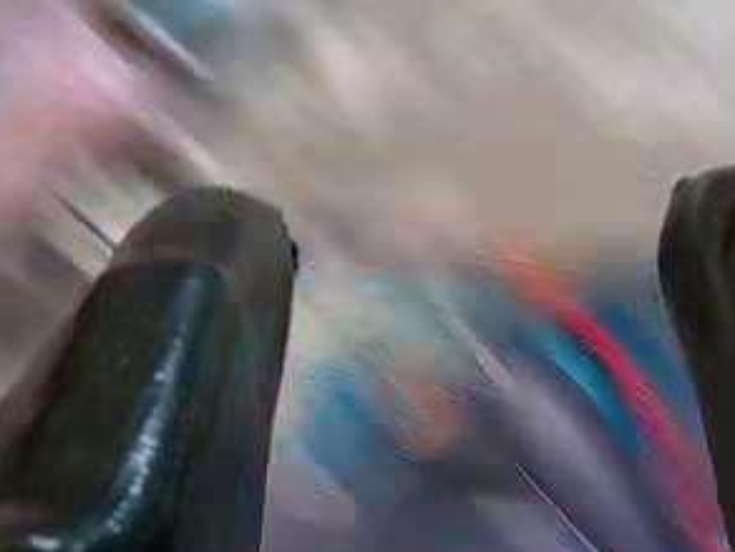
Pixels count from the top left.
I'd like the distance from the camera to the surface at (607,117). ~28.6 cm
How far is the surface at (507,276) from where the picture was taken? ~24.6 cm
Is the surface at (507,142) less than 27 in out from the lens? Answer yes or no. Yes
